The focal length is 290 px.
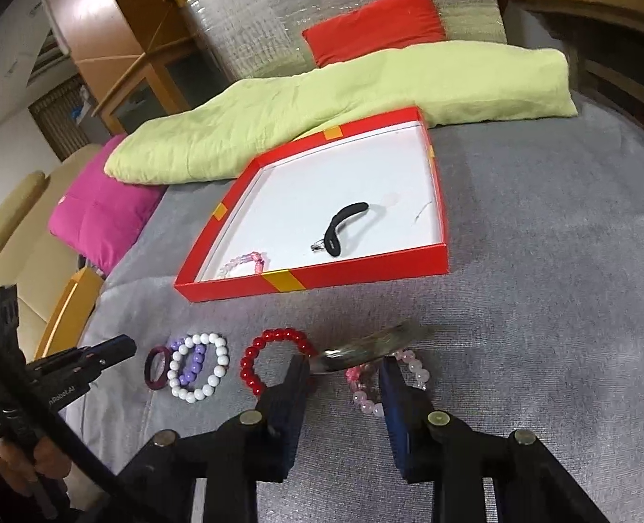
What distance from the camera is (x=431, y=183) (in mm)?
260

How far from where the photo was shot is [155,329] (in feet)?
0.99

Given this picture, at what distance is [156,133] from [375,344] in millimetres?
636

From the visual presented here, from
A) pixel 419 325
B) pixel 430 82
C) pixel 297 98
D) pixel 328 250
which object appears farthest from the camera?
pixel 297 98

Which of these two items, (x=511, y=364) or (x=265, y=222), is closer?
(x=511, y=364)

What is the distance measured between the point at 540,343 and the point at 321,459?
0.486 feet

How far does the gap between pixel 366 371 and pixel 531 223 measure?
0.18m

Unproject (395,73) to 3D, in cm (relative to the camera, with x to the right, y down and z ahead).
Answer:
(10.5, -29.1, 36.7)

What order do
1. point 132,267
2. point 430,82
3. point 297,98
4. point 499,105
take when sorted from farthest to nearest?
point 132,267, point 297,98, point 430,82, point 499,105

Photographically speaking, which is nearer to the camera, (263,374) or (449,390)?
(449,390)

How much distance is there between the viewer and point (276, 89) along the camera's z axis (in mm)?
534

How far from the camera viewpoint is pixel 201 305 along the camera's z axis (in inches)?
11.34

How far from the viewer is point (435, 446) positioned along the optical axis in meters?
0.06

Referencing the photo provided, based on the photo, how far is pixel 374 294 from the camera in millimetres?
206

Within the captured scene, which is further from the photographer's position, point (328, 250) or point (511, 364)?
point (328, 250)

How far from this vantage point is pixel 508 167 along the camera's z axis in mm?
245

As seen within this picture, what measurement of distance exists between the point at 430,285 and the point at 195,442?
173mm

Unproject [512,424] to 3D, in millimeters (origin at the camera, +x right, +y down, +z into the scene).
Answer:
(98, 83, 109)

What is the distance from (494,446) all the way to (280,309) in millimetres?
195

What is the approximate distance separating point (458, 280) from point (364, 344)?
3.82 inches

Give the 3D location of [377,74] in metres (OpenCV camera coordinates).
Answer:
(0.081, -0.300, 0.387)

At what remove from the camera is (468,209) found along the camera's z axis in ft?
0.74

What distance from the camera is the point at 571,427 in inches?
3.54
